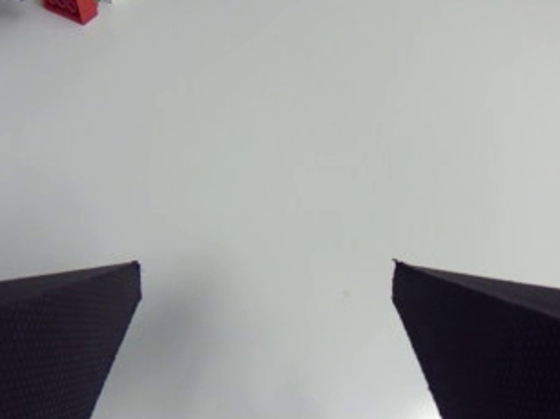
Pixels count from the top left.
Tell me if the point at (x=228, y=163) is farther away than the point at (x=51, y=235).
yep

Please report the distance between the lens and the point at (x=504, y=299). Tell me briefly.
From the viewpoint of this photo, the point at (x=504, y=299) is 67 millimetres away.

What distance separates the point at (x=115, y=166) from the camera? Tell me briefly.
The camera is separated from the point at (x=115, y=166) by 254 millimetres.

Roughly how far is the point at (x=504, y=299) from the point at (x=228, y=163) in the actual scene? Tell me briefly.
The point at (x=228, y=163) lies at a distance from the point at (x=504, y=299) of about 215 millimetres.

How far is the point at (x=10, y=237) from where the picture was taken? Tell me briefly.
Along the camera's viewing axis, the point at (x=10, y=237) is 223 millimetres out.

Guess how far the point at (x=110, y=177) is from the lens. Tell me briefly.
In camera coordinates, the point at (x=110, y=177) has a depth of 250 millimetres.

Can you tell how far the point at (x=208, y=212) is from the camera? Tell me briefly.
The point at (x=208, y=212) has a depth from the camera of 247 millimetres.

